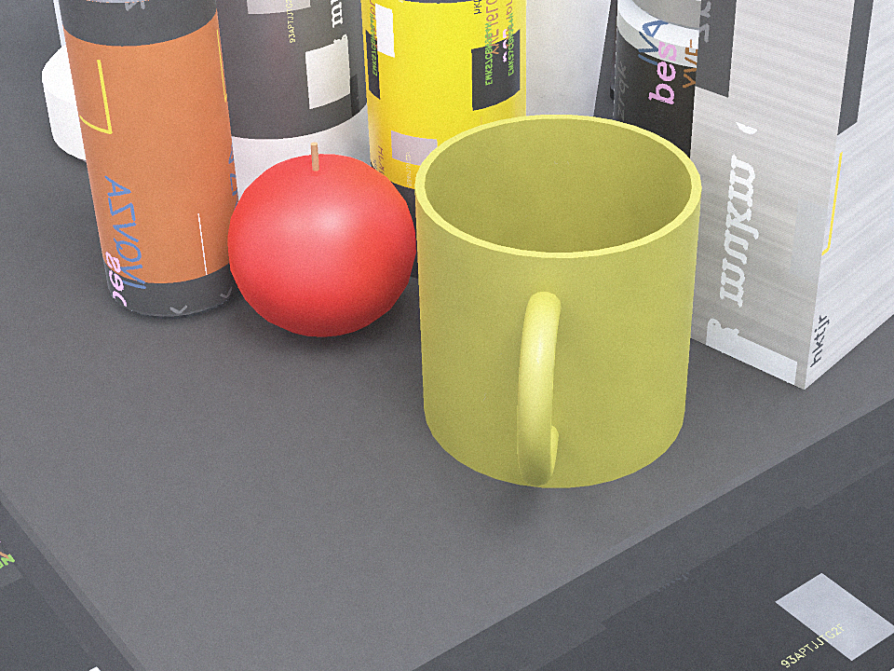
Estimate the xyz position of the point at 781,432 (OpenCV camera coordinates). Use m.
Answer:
(0.113, 0.033, 0.547)

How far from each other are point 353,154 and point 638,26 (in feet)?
0.412

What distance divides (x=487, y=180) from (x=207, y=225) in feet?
0.355

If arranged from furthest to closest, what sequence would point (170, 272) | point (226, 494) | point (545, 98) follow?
point (545, 98) > point (170, 272) > point (226, 494)

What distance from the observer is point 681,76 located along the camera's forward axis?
0.628m

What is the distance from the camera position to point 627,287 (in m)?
0.486

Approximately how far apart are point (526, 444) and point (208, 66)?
187mm

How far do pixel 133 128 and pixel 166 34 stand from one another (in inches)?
1.44

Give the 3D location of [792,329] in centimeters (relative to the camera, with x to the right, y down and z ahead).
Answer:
(11.8, -0.2, 55.6)

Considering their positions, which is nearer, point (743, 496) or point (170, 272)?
point (743, 496)

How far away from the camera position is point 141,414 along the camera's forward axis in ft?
1.850

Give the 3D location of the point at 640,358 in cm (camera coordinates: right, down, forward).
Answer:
(6.0, 0.7, 50.5)

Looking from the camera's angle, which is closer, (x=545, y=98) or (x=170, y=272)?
(x=170, y=272)

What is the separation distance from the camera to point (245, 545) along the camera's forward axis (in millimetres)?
508

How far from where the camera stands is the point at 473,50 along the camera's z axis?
573 mm

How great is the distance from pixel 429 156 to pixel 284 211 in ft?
0.207

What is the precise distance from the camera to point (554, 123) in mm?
547

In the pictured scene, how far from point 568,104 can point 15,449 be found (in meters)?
0.284

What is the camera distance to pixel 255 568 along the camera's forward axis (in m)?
0.499

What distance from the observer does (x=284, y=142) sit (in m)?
0.642

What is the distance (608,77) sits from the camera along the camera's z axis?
30.16 inches

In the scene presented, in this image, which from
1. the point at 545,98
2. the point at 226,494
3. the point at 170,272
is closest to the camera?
the point at 226,494
